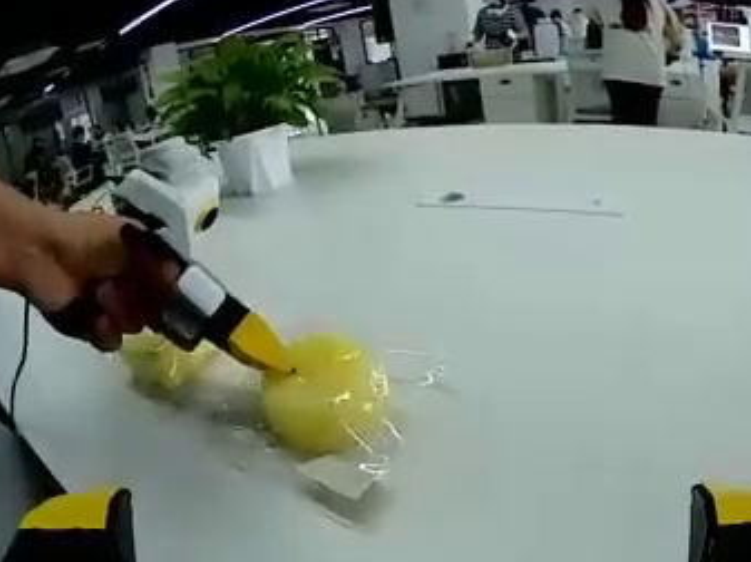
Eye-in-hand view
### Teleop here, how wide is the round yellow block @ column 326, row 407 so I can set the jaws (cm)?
8.3 cm

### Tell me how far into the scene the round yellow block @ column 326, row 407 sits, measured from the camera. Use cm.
28.0 cm

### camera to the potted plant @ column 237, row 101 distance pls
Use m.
0.769 m

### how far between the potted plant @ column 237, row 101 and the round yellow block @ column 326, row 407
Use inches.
27.3 in

